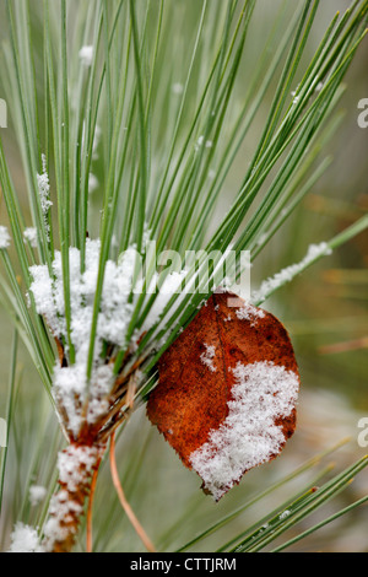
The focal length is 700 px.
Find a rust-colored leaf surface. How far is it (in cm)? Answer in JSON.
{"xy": [226, 391], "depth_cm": 16.7}
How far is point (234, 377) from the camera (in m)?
0.168
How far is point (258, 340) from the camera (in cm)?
16.8
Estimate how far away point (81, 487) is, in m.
0.151
